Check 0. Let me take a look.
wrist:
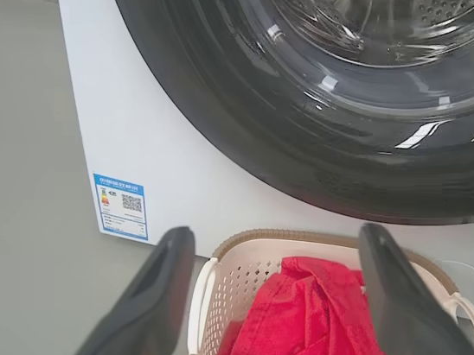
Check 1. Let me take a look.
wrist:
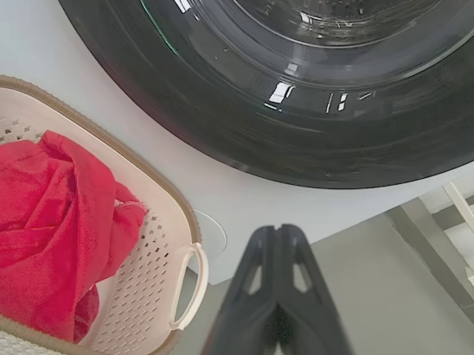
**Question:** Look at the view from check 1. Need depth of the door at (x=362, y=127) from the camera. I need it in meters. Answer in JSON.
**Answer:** {"answer_m": 0.432}

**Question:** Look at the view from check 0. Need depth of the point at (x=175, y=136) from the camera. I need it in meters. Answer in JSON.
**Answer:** {"answer_m": 0.493}

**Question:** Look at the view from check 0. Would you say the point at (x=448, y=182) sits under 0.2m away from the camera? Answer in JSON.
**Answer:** {"answer": false}

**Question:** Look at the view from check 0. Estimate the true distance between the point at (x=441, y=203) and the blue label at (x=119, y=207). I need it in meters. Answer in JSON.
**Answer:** {"answer_m": 0.407}

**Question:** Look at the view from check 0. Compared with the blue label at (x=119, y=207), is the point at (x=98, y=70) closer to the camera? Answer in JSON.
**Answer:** {"answer": true}

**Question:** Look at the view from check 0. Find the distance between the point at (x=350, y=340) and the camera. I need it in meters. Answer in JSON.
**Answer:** {"answer_m": 0.413}

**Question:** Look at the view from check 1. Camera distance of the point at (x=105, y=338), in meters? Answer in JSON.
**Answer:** {"answer_m": 0.522}

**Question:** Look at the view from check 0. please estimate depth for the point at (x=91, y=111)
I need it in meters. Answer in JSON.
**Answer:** {"answer_m": 0.498}

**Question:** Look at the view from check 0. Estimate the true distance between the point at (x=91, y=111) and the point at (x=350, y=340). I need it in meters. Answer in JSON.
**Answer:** {"answer_m": 0.380}

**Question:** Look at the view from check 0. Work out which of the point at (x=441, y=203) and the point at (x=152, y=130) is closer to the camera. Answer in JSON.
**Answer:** {"answer": "point at (x=441, y=203)"}

